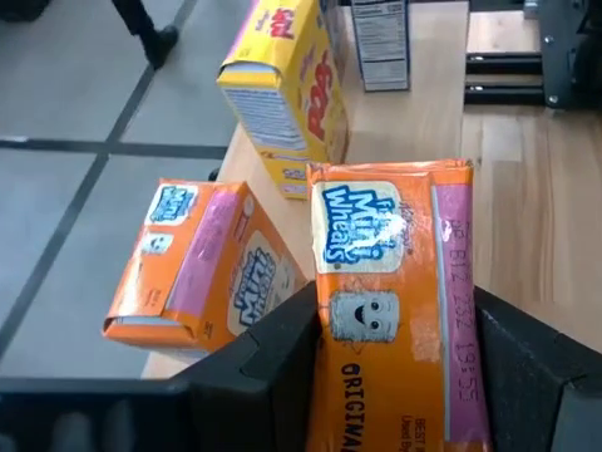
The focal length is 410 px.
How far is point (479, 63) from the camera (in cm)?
53.1
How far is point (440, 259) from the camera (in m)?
0.086
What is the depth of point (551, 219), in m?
0.433
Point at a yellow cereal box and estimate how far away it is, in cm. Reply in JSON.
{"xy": [277, 77], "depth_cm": 20.5}
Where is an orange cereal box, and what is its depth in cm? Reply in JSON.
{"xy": [398, 382], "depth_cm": 8.0}
